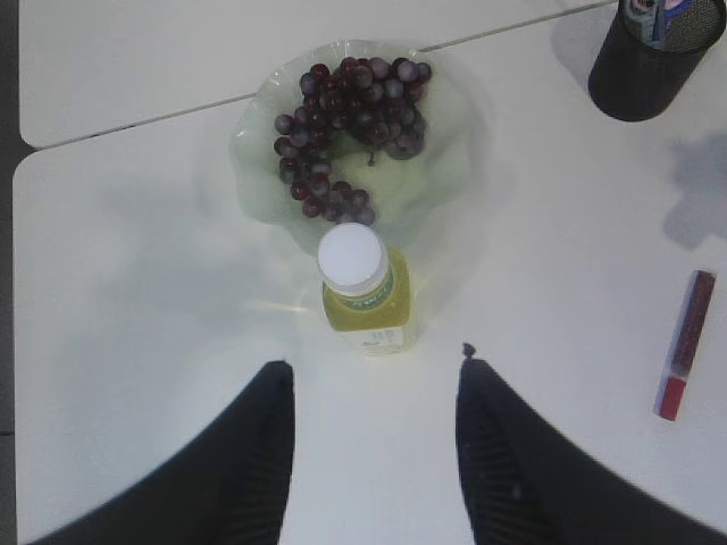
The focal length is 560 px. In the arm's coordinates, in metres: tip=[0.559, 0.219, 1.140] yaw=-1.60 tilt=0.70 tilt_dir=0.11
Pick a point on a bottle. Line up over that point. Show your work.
Bottle: at (367, 290)
Going straight down, the gripper lands at: (419, 433)
Offset right in the picture ≈ -0.023 m
Offset up in the picture ≈ 0.075 m
Picture right, in the arm's axes = (cos(yaw), sin(yaw)) = (cos(-1.60), sin(-1.60)) = (-0.029, -1.000)
Picture up, in the arm's axes = (-sin(yaw), cos(yaw)) = (1.000, -0.029)
Move = offset right × picture right + offset up × picture up = -0.023 × (-0.029, -1.000) + 0.075 × (1.000, -0.029) = (0.076, 0.021) m
Goal = tip + move = (0.559, 0.219) + (0.076, 0.021) = (0.635, 0.240) m
Length of the move = √(0.076² + 0.021²) = 0.079 m
Lined up already (within 0.02 m)? 0.079 ≥ 0.02, so no
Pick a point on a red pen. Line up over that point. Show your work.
Red pen: at (685, 351)
Going straight down, the gripper lands at: (419, 433)
Offset right in the picture ≈ 0.222 m
Offset up in the picture ≈ 0.067 m
Picture right, in the arm's axes = (cos(yaw), sin(yaw)) = (cos(-1.60), sin(-1.60)) = (-0.029, -1.000)
Picture up, in the arm's axes = (-sin(yaw), cos(yaw)) = (1.000, -0.029)
Move = offset right × picture right + offset up × picture up = 0.222 × (-0.029, -1.000) + 0.067 × (1.000, -0.029) = (0.061, -0.224) m
Goal = tip + move = (0.559, 0.219) + (0.061, -0.224) = (0.620, -0.005) m
Length of the move = √(0.061² + (-0.224)²) = 0.232 m
Lined up already (within 0.02 m)? 0.232 ≥ 0.02, so no
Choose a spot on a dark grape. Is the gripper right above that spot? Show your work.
Dark grape: at (284, 122)
Going straight down, the gripper lands at: (419, 433)
Offset right in the picture ≈ -0.116 m
Offset up in the picture ≈ 0.273 m
Picture right, in the arm's axes = (cos(yaw), sin(yaw)) = (cos(-1.60), sin(-1.60)) = (-0.029, -1.000)
Picture up, in the arm's axes = (-sin(yaw), cos(yaw)) = (1.000, -0.029)
Move = offset right × picture right + offset up × picture up = -0.116 × (-0.029, -1.000) + 0.273 × (1.000, -0.029) = (0.276, 0.108) m
Goal = tip + move = (0.559, 0.219) + (0.276, 0.108) = (0.835, 0.327) m
Length of the move = √(0.276² + 0.108²) = 0.296 m
Lined up (within 0.02 m)? 0.296 ≥ 0.02, so no
